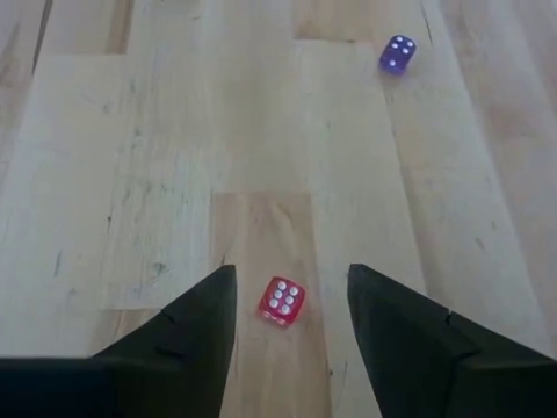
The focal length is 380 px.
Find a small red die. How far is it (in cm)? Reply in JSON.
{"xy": [282, 301], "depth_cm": 13.5}
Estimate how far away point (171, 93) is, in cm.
18.2
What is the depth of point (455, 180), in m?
0.17
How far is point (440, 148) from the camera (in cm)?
17.9
